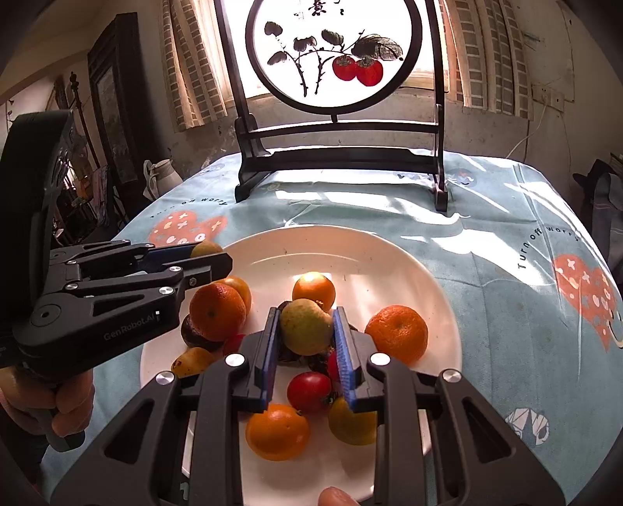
1. Judging from the image, how far is the spot at pixel column 262, row 178 from the spot at pixel column 211, row 149?
A: 0.498 metres B: 0.958 metres
B: 0.958 metres
2. does the spot at pixel column 211, row 149 exceed 2 metres in distance from the camera
A: Yes B: No
B: No
3. The spot at pixel column 375, row 138 — depth?
A: 0.892 metres B: 0.205 metres C: 0.428 metres
A: 0.892 metres
4. What's the camera-distance offset of the spot at pixel column 279, row 121 beyond the spot at pixel column 285, row 285?
A: 0.464 metres B: 0.739 metres
B: 0.739 metres
5. What's the range from the camera to the spot at pixel column 482, row 142?
A: 1.424 metres B: 0.708 metres C: 2.864 metres
B: 0.708 metres
